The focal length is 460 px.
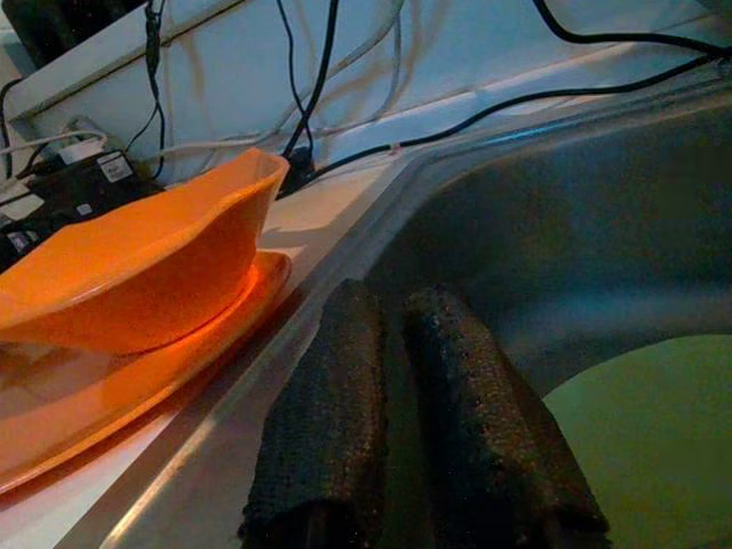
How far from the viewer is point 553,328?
0.385 m

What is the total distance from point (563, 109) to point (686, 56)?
0.316ft

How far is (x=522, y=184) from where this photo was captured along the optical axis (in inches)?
14.58

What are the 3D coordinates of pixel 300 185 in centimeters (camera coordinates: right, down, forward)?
(-7.4, -9.3, 51.1)

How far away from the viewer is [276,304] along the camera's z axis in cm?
23.9

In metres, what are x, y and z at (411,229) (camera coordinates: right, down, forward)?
(0.032, -0.028, 0.326)

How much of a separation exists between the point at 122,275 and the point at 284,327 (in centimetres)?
7.3

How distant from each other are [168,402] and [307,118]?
0.344m

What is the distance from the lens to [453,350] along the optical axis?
0.073 meters

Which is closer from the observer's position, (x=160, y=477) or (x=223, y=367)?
(x=160, y=477)

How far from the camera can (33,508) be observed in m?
0.162

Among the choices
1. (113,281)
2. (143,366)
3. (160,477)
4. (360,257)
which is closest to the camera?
(160,477)

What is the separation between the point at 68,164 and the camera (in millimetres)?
616

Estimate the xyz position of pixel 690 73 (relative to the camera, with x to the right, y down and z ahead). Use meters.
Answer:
(0.260, -0.157, 0.366)

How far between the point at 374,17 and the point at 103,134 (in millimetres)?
448

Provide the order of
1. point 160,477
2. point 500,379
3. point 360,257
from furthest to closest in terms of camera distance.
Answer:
point 360,257
point 160,477
point 500,379

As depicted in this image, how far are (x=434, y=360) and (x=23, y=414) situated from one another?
23.7 centimetres

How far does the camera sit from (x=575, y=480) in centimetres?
5.7

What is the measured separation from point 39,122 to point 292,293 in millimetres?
735

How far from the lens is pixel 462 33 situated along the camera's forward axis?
17.37 inches

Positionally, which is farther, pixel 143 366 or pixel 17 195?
pixel 17 195

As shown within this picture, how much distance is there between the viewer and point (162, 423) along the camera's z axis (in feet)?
0.587

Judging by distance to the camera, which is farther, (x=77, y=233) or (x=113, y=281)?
(x=77, y=233)
